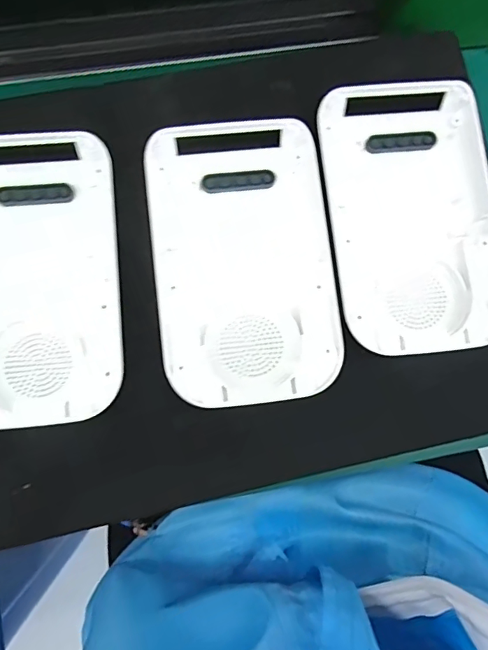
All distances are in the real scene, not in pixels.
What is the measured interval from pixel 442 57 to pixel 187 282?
227mm

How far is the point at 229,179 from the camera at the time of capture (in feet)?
0.93

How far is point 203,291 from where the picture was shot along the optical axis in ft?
0.89

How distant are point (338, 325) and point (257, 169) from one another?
0.10 metres

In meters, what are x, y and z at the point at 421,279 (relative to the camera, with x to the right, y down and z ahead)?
(0.106, -0.027, 0.288)

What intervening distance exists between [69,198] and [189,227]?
0.233 feet

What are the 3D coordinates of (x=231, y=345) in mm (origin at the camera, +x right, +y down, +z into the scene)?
(-7, 12, 274)

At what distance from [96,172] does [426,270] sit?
20.1cm

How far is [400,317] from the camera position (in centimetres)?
28.3

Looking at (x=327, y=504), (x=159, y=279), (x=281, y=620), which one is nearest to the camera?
(x=281, y=620)

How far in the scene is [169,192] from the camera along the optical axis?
0.28m

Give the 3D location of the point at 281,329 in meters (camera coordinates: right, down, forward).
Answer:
(0.021, 0.003, 0.277)

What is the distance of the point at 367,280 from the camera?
27.5cm

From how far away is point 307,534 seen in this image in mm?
348

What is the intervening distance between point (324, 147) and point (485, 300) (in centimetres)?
12.8

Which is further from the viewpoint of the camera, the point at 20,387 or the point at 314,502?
the point at 314,502

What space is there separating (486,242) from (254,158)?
145mm

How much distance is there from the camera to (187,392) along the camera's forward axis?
258 mm

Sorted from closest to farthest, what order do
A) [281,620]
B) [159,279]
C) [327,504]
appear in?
1. [281,620]
2. [159,279]
3. [327,504]

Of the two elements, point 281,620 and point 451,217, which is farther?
point 451,217

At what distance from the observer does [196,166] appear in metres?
0.28

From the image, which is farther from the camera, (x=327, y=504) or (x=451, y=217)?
(x=327, y=504)

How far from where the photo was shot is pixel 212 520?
355 mm
